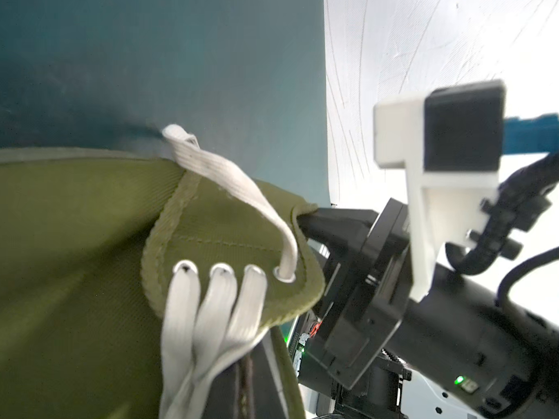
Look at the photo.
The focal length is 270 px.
What's the range from the camera to the surface at x=376, y=30 (centimeters)? It's about 41.9 centimetres away.
depth from camera for the surface at x=544, y=51
(in centimeters) About 38.6 centimetres.
Let me know the depth of the surface at x=324, y=188. (in centimeters) Estimated at 51.3 centimetres.
Which object, the surface at x=477, y=145 or the surface at x=300, y=71, has more distance to the camera? Farther: the surface at x=300, y=71
I'm wondering how far the surface at x=277, y=367 is from the surface at x=300, y=71. (in centimeters) Around 30.7 centimetres.
Distance of the surface at x=277, y=367 from the lens (centimeters)? Roughly 8.4 centimetres.
